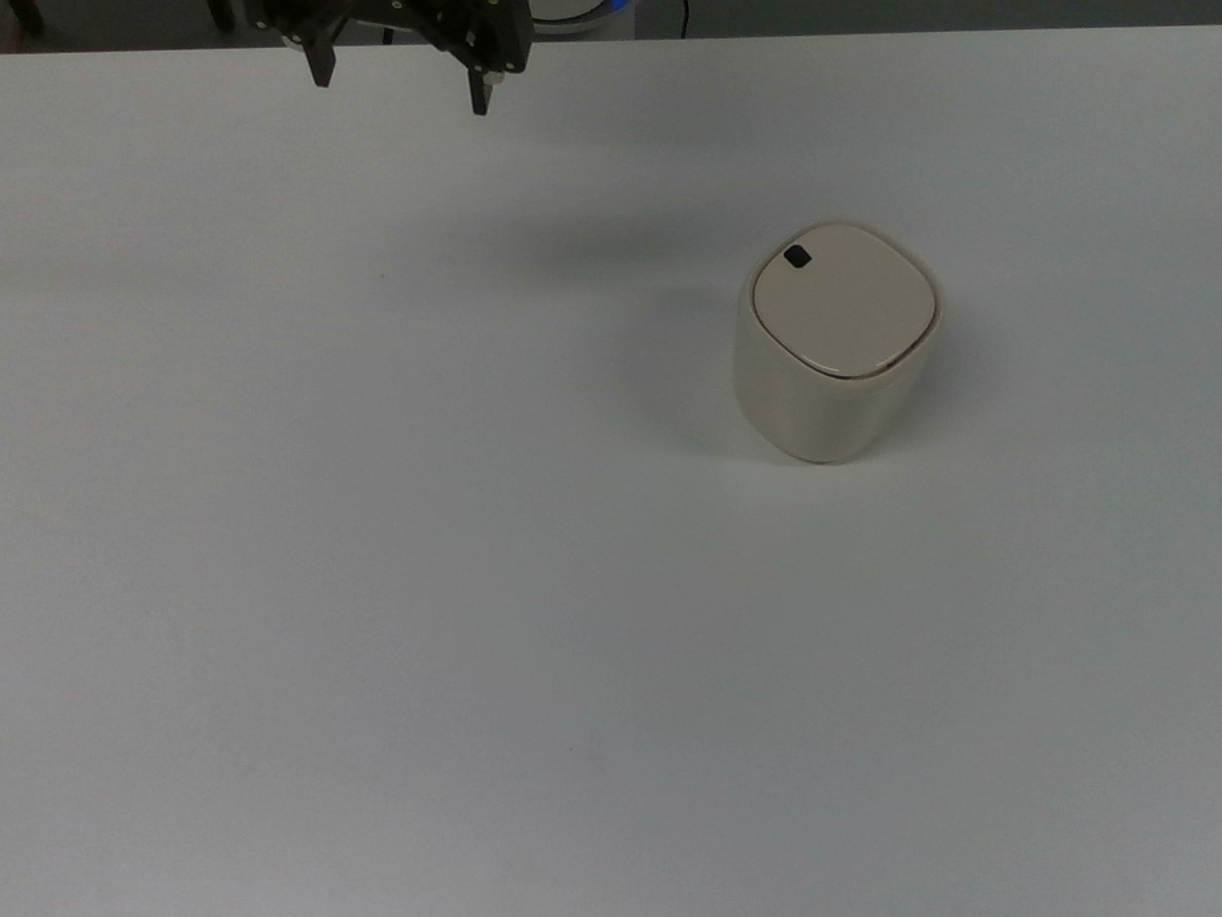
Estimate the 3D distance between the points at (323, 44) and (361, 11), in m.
0.062
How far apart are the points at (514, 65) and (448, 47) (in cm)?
3.6
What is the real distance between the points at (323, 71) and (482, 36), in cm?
10.3
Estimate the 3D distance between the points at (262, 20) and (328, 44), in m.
0.047
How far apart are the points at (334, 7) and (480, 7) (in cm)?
7.7
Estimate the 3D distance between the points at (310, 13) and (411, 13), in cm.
5.9
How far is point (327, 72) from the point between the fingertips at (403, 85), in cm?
4.4
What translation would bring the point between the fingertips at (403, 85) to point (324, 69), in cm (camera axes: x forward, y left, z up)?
-1.0, 4.3, 0.6
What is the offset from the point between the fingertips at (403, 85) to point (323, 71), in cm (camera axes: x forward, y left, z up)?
-1.0, 4.4, 0.5
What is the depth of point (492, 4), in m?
0.597
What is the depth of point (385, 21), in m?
0.625
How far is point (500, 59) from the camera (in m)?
0.634
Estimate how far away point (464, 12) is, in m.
0.631
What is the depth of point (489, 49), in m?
0.639
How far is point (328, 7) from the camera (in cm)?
61.3
